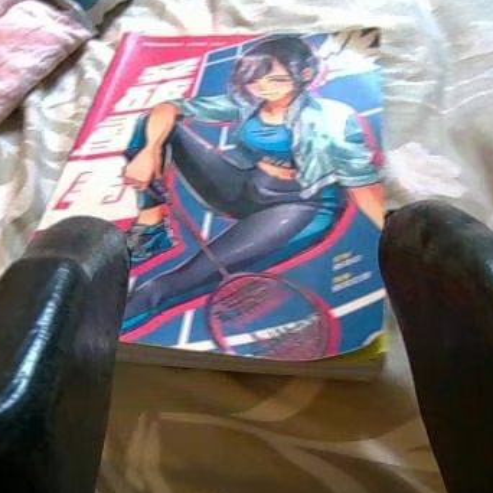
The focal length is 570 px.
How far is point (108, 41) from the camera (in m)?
0.35
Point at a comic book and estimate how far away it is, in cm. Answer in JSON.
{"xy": [229, 149], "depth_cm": 27.3}
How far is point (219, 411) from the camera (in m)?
0.22
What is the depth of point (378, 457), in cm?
21.8
